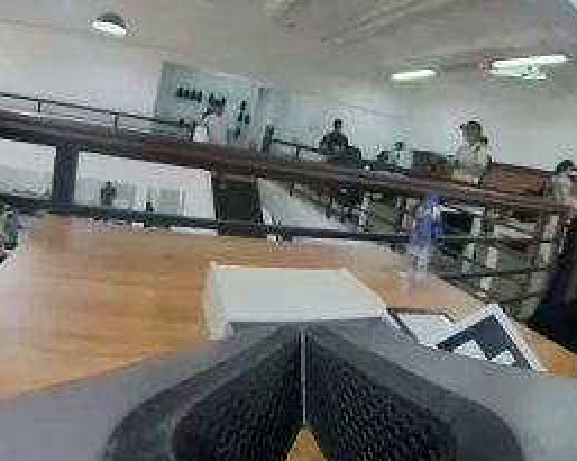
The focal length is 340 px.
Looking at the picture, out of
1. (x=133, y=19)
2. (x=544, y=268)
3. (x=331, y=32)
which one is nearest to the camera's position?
(x=544, y=268)

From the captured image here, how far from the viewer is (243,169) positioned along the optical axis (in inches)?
39.28

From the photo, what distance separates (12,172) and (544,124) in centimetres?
869.9

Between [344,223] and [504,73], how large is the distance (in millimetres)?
3440

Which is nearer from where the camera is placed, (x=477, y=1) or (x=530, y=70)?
(x=477, y=1)

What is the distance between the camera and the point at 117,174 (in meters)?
5.266

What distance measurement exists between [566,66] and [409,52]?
8.741 feet

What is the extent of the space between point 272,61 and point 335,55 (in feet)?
3.982

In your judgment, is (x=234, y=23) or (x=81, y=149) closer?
(x=81, y=149)

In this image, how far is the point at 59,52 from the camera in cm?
453.5

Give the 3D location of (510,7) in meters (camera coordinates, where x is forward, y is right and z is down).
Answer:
(3.263, 2.909, -2.729)

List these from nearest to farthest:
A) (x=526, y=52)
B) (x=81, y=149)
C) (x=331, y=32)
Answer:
(x=81, y=149), (x=526, y=52), (x=331, y=32)

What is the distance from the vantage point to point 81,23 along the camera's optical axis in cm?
441.8

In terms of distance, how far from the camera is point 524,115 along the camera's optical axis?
4.648 m

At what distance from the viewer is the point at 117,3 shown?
14.467 ft

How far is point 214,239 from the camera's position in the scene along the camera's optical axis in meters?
0.877

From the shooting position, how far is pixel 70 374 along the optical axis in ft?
1.125

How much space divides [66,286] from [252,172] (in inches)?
25.06

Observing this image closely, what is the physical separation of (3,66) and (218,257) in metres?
6.464

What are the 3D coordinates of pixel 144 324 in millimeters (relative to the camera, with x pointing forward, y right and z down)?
(471, -203, 140)

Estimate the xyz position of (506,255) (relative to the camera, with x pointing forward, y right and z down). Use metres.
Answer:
(2.412, 1.684, 0.247)

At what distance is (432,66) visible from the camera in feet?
16.944

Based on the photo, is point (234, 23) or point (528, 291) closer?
point (528, 291)
